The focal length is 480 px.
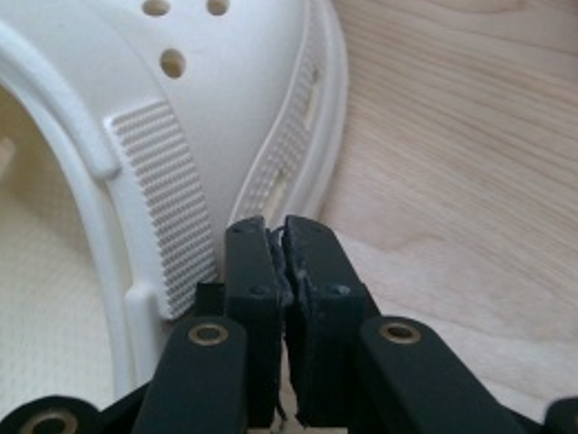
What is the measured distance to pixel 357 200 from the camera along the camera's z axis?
0.166 meters

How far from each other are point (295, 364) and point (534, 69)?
14.7cm

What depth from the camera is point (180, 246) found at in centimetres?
9.0

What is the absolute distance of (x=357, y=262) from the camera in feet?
0.517

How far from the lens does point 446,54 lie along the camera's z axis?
183 millimetres

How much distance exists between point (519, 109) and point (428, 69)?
33 mm

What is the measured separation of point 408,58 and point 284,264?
119mm

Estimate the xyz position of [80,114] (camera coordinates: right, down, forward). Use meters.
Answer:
(-0.035, -0.017, 0.078)

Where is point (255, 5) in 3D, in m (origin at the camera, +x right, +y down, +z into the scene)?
(-0.010, -0.062, 0.144)

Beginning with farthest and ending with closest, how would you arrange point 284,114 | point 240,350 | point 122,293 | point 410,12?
point 410,12
point 284,114
point 122,293
point 240,350

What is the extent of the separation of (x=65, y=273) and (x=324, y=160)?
10.2 cm

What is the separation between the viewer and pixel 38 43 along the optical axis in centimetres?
7.9

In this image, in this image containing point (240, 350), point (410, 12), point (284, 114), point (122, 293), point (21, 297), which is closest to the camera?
point (240, 350)

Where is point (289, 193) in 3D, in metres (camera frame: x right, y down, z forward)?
(0.000, -0.007, 0.140)

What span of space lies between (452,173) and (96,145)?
122mm

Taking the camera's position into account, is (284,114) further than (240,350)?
Yes

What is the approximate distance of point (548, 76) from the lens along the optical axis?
0.176 m

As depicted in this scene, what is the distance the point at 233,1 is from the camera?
140 millimetres

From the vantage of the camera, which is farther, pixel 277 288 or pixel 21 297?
pixel 21 297

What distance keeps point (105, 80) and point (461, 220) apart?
119 mm

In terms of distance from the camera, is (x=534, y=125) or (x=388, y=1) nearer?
(x=534, y=125)

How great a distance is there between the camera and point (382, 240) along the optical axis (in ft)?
0.525

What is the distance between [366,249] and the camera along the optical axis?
15.9cm
